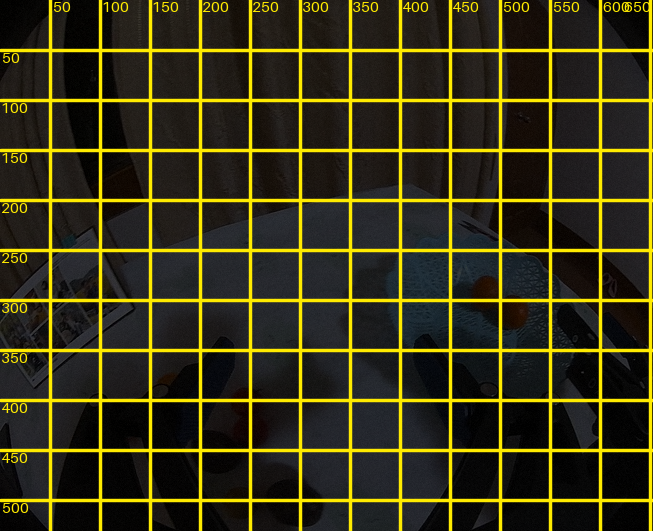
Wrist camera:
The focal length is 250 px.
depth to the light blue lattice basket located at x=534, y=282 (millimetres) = 220
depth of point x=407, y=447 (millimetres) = 154
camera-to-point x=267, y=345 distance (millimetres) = 247
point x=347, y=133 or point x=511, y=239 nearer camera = point x=347, y=133
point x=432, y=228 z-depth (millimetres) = 389
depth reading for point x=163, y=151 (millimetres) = 464
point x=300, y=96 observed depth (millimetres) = 544
